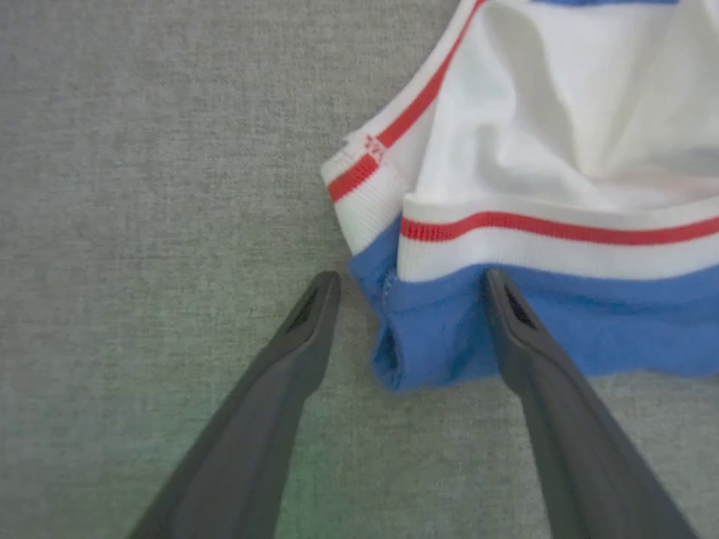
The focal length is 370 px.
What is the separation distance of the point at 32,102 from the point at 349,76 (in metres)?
0.089

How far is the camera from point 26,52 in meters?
0.109

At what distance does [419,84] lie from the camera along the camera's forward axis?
10.2 centimetres

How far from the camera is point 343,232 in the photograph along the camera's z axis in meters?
0.100

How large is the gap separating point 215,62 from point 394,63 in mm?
50

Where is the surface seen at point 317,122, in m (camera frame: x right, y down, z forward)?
(-0.012, -0.041, 0.103)

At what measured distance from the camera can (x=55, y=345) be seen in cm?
10.1

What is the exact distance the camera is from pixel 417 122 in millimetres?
101

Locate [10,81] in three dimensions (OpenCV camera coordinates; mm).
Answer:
(-99, -53, 108)

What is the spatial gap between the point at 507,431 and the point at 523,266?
45 millimetres

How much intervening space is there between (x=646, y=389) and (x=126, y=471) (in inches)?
5.65

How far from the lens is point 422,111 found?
0.102m

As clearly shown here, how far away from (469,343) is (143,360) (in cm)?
8.5

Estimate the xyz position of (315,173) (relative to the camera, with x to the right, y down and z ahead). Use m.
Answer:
(-0.012, -0.026, 0.102)

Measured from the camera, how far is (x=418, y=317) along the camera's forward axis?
3.87 inches

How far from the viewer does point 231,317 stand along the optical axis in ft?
0.328

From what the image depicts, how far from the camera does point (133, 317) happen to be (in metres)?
0.101

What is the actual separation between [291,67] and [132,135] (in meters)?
0.047
